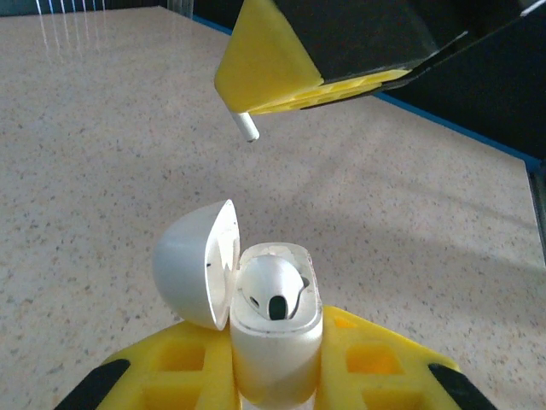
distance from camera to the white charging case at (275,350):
62 millimetres.
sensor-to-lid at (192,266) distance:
63 millimetres.
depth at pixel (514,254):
307 millimetres.
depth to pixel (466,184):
387 millimetres.
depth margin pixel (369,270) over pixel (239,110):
132 millimetres.
